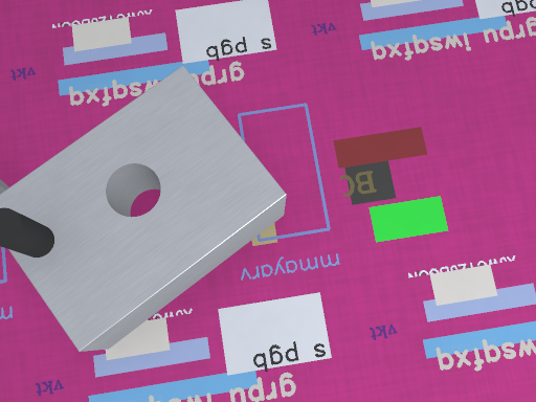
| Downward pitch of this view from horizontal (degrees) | 78° |
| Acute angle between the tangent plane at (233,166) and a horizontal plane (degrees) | 0° |
